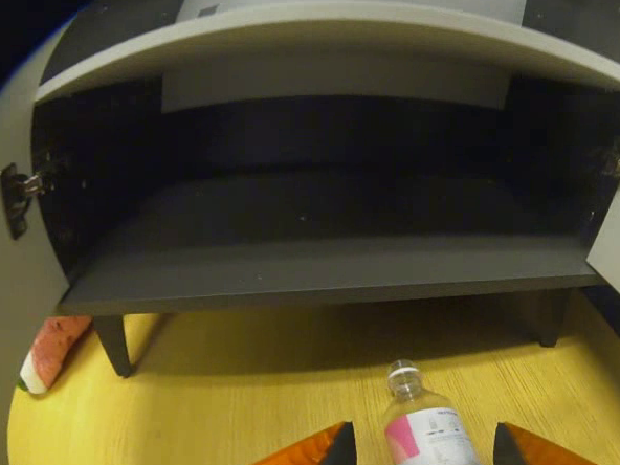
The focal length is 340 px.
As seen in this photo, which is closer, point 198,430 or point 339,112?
point 198,430

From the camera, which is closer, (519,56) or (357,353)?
(519,56)

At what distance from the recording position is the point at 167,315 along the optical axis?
359 millimetres

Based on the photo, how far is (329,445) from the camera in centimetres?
11.0

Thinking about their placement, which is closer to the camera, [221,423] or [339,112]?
[221,423]

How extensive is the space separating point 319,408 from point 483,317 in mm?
215

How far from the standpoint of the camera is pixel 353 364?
28.2 centimetres

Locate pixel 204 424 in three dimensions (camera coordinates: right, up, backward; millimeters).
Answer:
(-105, -169, -232)

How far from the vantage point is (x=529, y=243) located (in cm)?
24.4

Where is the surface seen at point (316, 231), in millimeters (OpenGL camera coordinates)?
(5, 0, -272)

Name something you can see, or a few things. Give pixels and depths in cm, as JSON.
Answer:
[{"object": "dark bottom shelf", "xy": [326, 272], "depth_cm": 22.1}, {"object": "yellow wooden table", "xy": [230, 402], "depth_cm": 25.2}]

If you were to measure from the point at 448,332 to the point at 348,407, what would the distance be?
0.470 feet

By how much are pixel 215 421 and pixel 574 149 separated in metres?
0.44

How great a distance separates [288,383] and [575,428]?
26.8 cm

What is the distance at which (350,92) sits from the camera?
405 millimetres

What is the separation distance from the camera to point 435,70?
378 mm

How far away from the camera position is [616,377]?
0.21m

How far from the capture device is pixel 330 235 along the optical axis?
267mm
